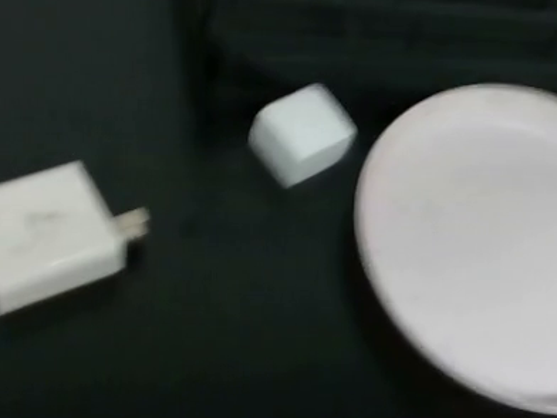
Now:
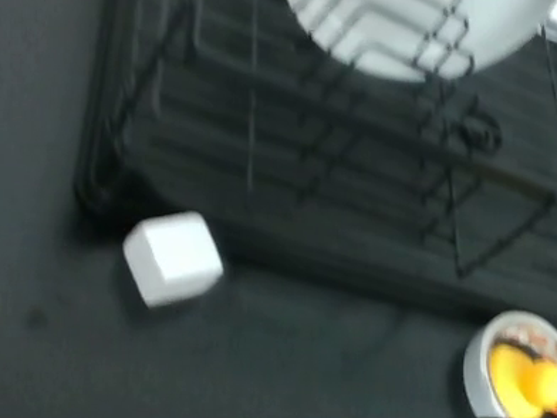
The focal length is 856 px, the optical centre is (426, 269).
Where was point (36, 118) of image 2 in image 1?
[129, 34]
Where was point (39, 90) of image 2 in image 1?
[123, 5]
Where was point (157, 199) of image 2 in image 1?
[267, 82]
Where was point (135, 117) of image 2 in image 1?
[221, 3]
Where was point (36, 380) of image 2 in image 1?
[206, 287]
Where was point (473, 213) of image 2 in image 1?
out of view
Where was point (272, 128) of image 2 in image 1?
out of view
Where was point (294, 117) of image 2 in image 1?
out of view
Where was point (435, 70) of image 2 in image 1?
out of view
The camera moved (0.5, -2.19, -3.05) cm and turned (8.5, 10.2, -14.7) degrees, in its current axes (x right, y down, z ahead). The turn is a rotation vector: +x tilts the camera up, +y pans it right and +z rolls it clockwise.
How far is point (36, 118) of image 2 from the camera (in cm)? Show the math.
In image 1: (129, 34)
Lens distortion: small
With the camera's turn undone = (129, 34) rotated by (-8.5, -10.2, 14.7) degrees = (20, 64)
Shift in y = 64 - 118 = -54 px
Pixels from centre = 64 - 269 = -205 px
Depth = (focal length × move down - pixels from centre × move ahead) / shift = (856 × (-2.19) - (-205) × (-3.05)) / (-54) = (-1874.64 - 625.25) / (-54) = -2499.89 / (-54) = 46.3 cm
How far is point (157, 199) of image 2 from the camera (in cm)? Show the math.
In image 1: (267, 82)
Lens distortion: small
With the camera's turn undone = (267, 82) rotated by (-8.5, -10.2, 14.7) degrees = (149, 151)
Shift in y = 151 - 199 = -48 px
Pixels from centre = 151 - 269 = -118 px
Depth = (focal length × move down - pixels from centre × move ahead) / shift = (856 × (-2.19) - (-118) × (-3.05)) / (-48) = (-1874.64 - 359.9) / (-48) = -2234.54 / (-48) = 46.6 cm
